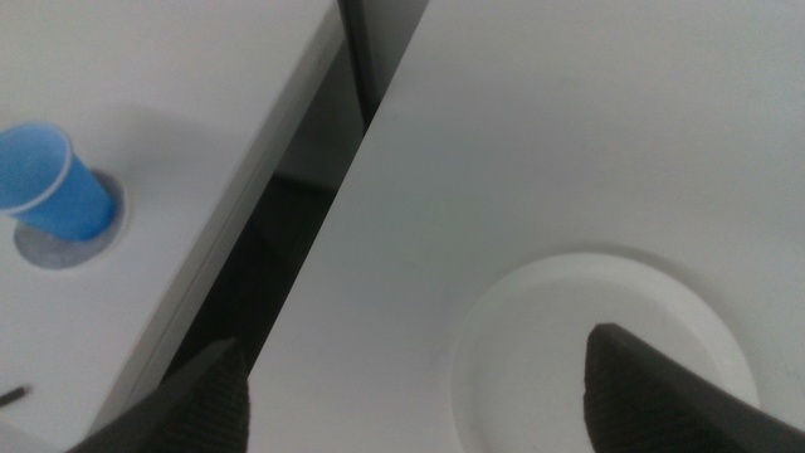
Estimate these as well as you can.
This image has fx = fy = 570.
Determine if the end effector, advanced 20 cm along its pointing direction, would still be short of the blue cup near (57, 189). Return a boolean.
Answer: true
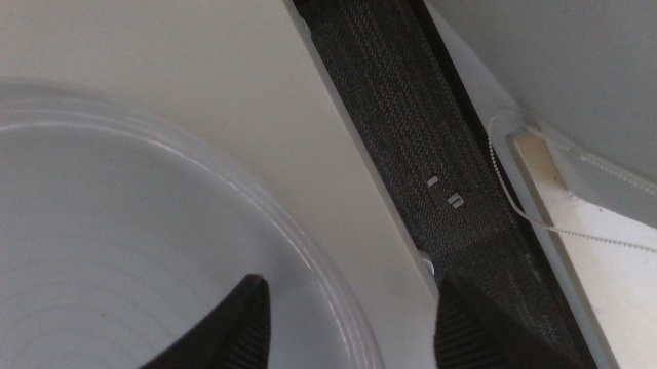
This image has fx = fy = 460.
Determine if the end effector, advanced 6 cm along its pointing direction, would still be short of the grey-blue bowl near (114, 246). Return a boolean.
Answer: false
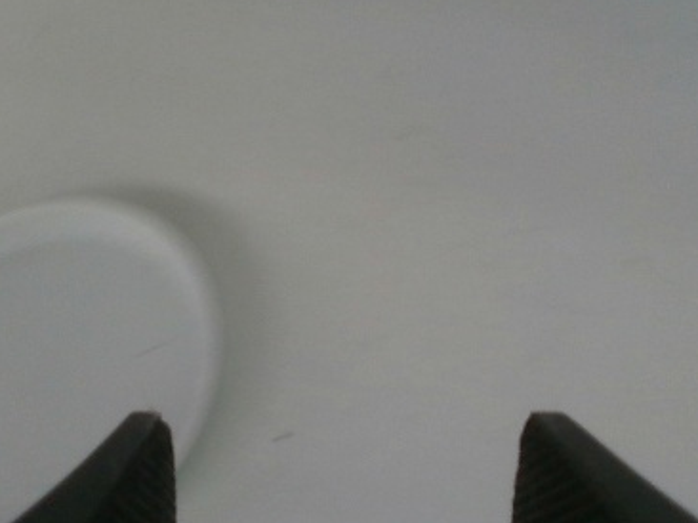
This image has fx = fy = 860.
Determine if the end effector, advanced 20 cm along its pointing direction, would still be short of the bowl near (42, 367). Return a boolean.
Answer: true
